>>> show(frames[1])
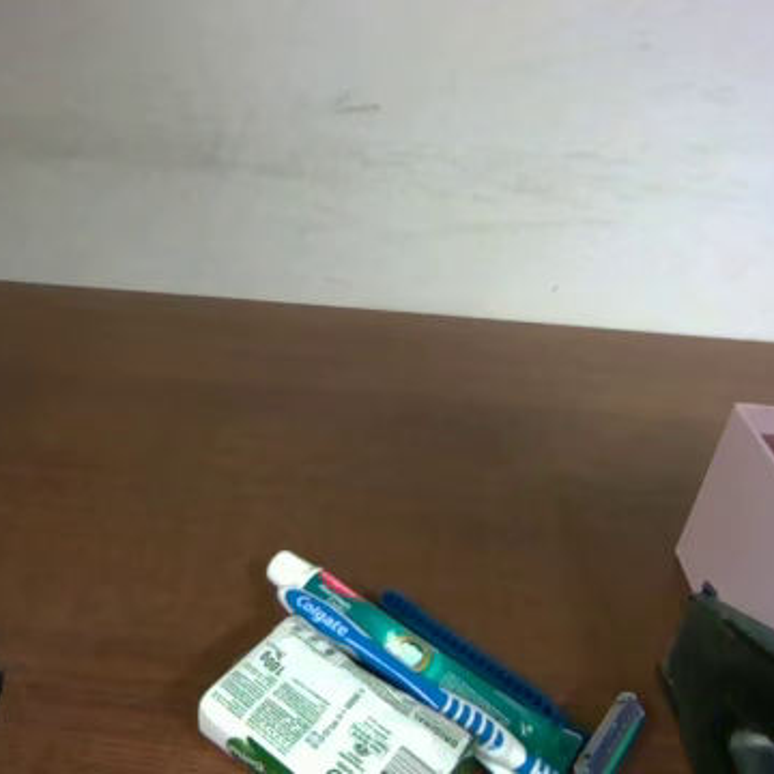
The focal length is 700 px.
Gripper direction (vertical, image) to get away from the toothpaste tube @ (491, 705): up.
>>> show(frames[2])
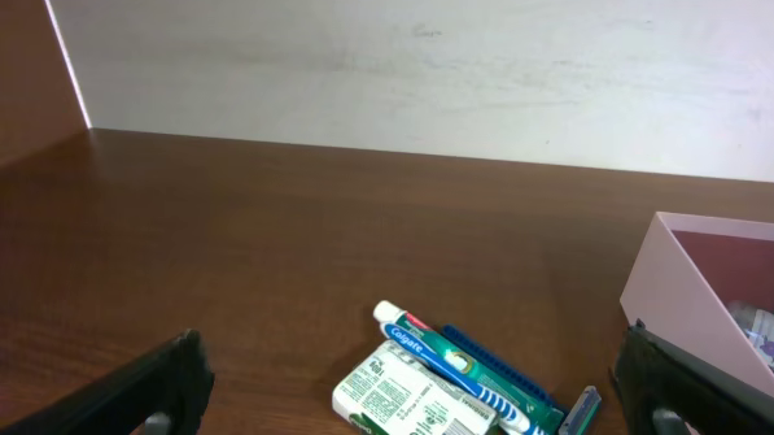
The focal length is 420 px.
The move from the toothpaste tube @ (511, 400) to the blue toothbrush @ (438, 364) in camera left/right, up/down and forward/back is 4.5 cm left, 1.8 cm up and 1.3 cm forward.
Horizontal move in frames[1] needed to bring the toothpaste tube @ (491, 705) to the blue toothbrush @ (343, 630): left.
